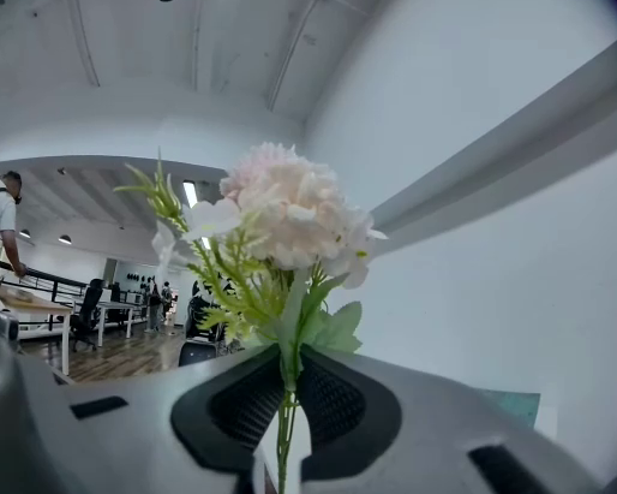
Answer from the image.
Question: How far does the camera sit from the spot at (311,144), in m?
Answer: 1.630m.

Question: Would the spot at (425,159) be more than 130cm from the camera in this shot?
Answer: No.

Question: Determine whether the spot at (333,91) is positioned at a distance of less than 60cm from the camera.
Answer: No.

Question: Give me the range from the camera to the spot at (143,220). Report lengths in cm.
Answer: 390.9cm.

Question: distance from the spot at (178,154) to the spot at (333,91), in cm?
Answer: 145.0cm.

